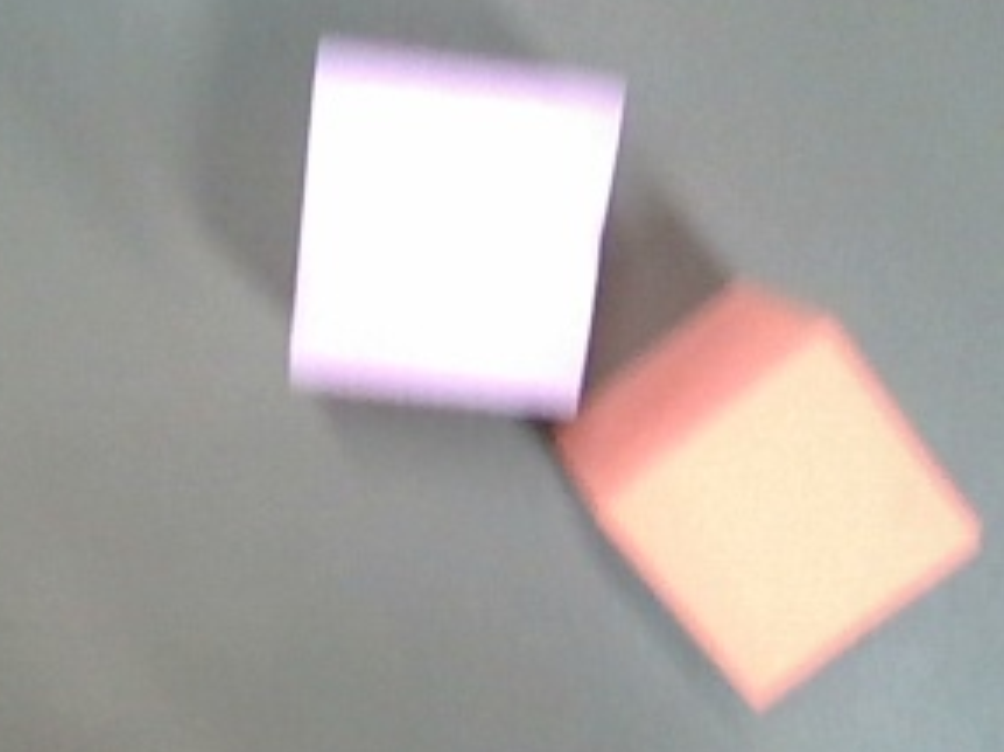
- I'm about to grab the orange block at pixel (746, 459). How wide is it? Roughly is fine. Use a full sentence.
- The breadth of the orange block at pixel (746, 459) is about 6cm.
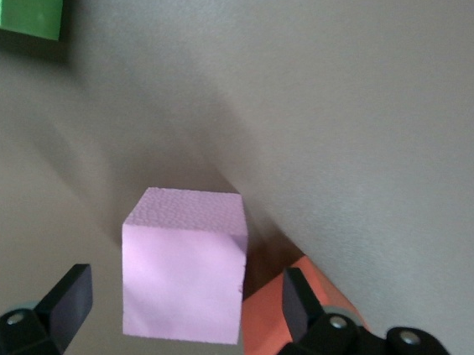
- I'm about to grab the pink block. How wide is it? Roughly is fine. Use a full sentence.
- The breadth of the pink block is about 6cm.
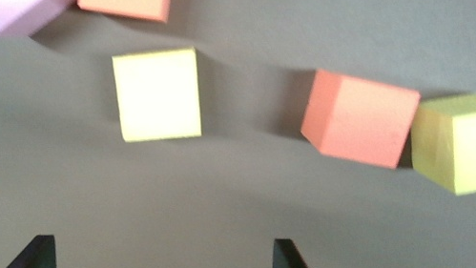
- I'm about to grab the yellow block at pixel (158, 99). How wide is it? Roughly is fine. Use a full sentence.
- The breadth of the yellow block at pixel (158, 99) is about 6cm.
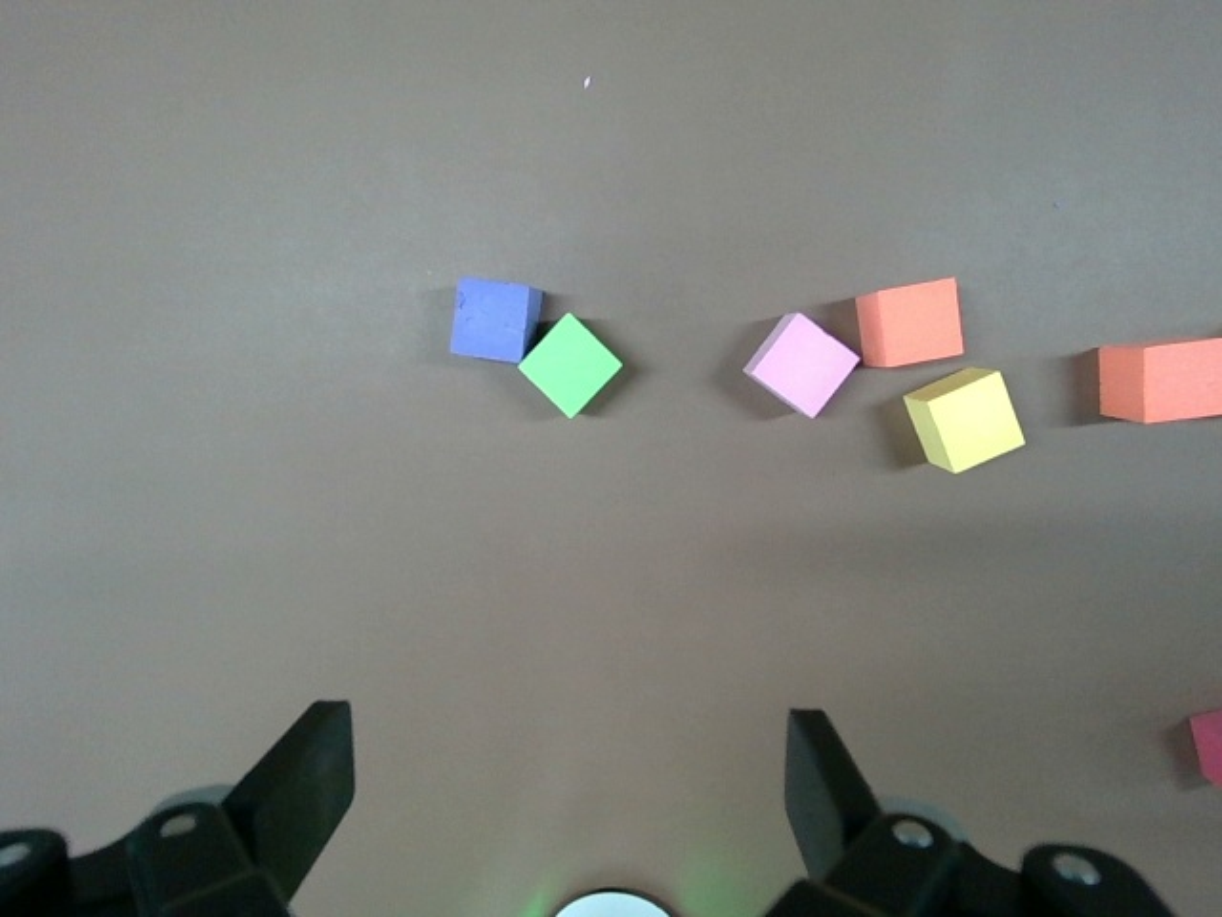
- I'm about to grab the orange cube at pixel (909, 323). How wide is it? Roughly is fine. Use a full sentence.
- The breadth of the orange cube at pixel (909, 323) is about 7cm.
